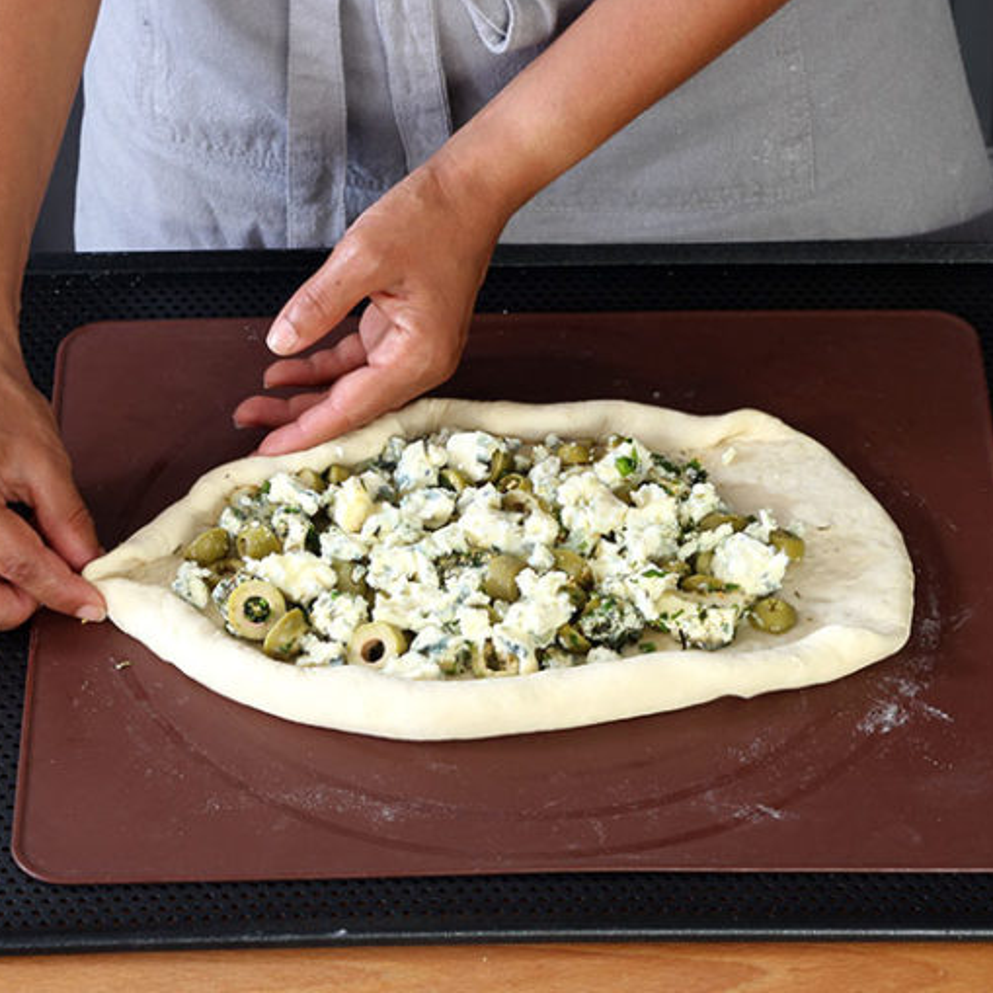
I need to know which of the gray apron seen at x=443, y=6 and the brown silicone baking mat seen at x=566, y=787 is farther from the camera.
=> gray apron
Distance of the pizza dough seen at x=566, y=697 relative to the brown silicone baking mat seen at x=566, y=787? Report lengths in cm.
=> 3.4
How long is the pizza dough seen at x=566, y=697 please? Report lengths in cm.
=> 31.2
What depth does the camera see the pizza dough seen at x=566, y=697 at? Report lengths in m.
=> 1.088
